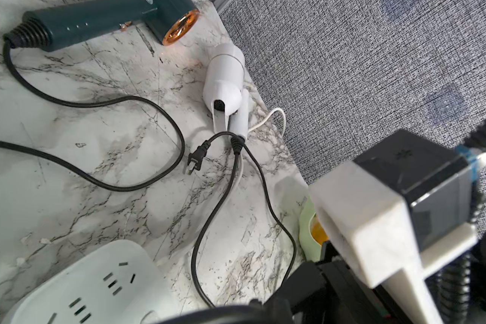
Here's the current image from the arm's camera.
- left/right shift for the black plug at pixel [197, 156]: Left by 8.2 cm
- end effector to the black plug at pixel [197, 156] axial: 23.3 cm
- claw alignment to the copper-ringed teal blow dryer: Left by 14.5 cm; up by 12.1 cm
